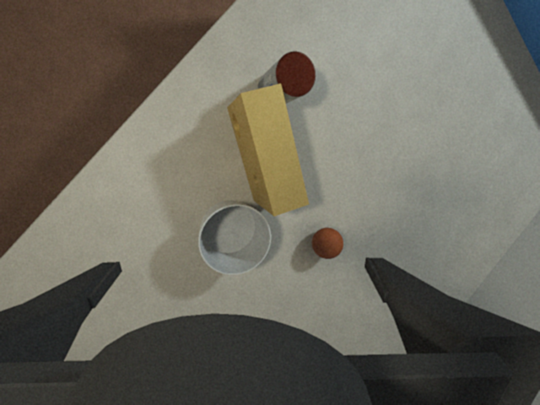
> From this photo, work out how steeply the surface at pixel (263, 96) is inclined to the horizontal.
Around 0 degrees
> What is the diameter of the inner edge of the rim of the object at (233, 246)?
Around 12.2 cm
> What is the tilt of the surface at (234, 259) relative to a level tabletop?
Around 84 degrees
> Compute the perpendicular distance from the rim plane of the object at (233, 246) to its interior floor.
Around 8.4 cm
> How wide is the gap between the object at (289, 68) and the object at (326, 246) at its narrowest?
Around 26.3 cm
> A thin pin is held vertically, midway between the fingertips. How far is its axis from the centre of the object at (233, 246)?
Around 12.0 cm
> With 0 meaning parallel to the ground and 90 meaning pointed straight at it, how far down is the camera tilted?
Around 71 degrees
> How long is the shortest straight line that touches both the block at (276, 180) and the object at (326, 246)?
Around 11.0 cm
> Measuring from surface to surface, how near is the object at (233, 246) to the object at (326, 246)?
Around 11.5 cm
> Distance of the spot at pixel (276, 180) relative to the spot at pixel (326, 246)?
Around 21.2 cm
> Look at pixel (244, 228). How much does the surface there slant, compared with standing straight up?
Around 90 degrees
